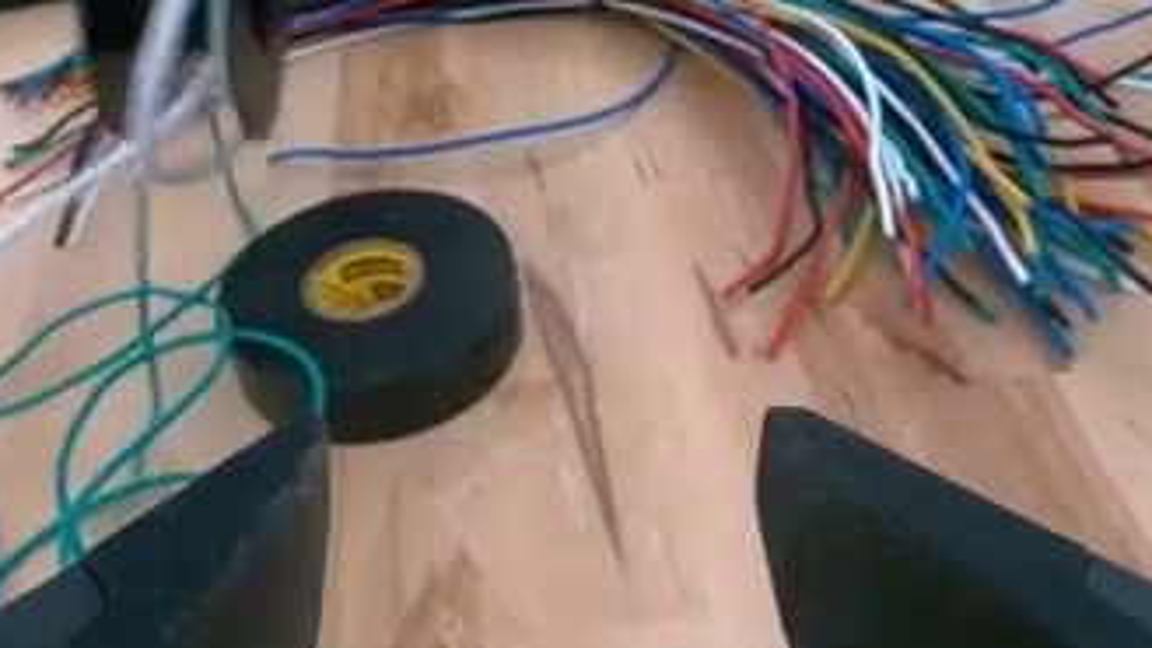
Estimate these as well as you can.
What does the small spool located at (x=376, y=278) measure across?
5.7 cm
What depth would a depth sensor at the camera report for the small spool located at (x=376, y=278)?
29.2 cm
